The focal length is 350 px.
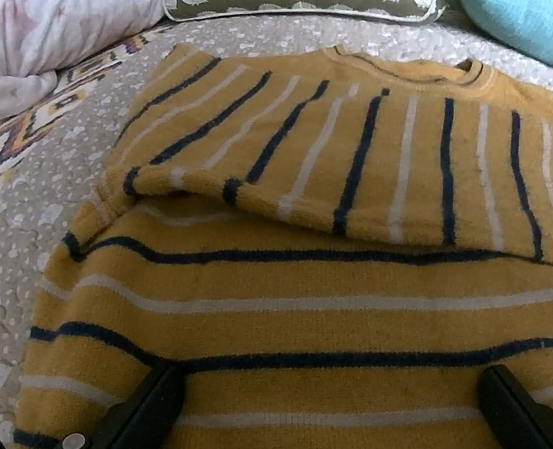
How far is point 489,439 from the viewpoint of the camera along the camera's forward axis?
0.241 ft

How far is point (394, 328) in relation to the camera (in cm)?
10.4

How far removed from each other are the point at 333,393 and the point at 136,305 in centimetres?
7.4

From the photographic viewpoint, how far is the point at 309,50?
0.33 metres

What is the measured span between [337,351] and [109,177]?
12.2cm

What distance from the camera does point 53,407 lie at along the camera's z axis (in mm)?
84

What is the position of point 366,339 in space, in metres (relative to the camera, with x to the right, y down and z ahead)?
(0.028, 0.036, 0.102)

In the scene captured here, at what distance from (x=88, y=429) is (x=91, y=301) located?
44 millimetres

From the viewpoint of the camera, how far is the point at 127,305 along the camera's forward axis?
11.4 centimetres

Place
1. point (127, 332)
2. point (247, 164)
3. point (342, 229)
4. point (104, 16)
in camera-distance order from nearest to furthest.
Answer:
point (127, 332)
point (342, 229)
point (247, 164)
point (104, 16)

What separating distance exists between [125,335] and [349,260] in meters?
0.08

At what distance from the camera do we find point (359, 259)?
0.405 ft

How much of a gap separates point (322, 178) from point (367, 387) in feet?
0.29

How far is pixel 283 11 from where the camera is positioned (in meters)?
0.43

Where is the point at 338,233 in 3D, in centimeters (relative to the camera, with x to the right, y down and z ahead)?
(2.3, 0.3, 13.0)

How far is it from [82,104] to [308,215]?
0.893 feet

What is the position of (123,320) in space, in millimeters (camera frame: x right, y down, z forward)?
(-54, 31, 109)

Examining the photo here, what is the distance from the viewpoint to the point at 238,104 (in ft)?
0.65

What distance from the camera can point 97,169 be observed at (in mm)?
195

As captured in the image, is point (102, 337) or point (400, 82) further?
point (400, 82)

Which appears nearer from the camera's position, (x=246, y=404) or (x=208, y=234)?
(x=246, y=404)

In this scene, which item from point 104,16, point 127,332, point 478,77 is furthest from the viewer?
point 104,16

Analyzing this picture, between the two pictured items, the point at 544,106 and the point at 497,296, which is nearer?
the point at 497,296
